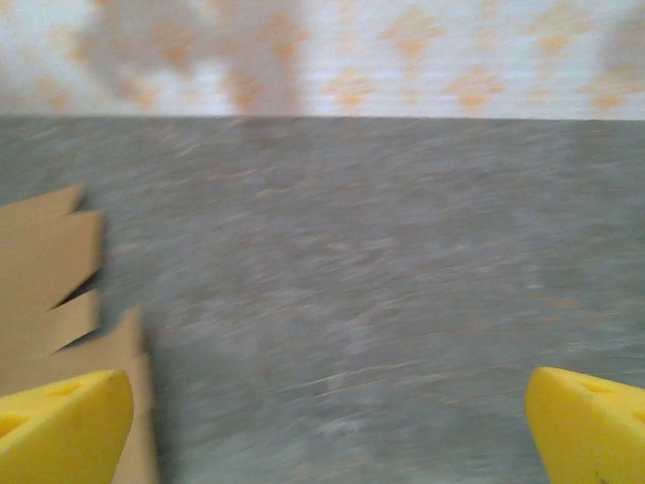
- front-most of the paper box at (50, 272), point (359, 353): point (359, 353)
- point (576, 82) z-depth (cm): 42.1
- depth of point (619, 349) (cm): 26.2
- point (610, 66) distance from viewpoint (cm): 40.4
